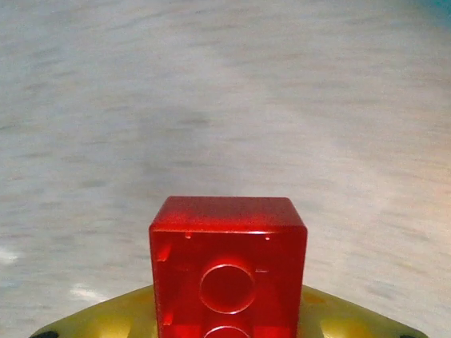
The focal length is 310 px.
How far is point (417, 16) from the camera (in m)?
0.138
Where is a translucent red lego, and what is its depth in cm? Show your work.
Pixel: (229, 254)
Edge pixels: (154, 287), (301, 287)
Span in the image = 301 - 154 = 147 px
Physical span ≈ 2.7 cm
Depth = focal length · physical span / span in the image = 310 · 2.7 / 147 = 5.7 cm
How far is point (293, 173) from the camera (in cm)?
14.2
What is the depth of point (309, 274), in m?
0.152
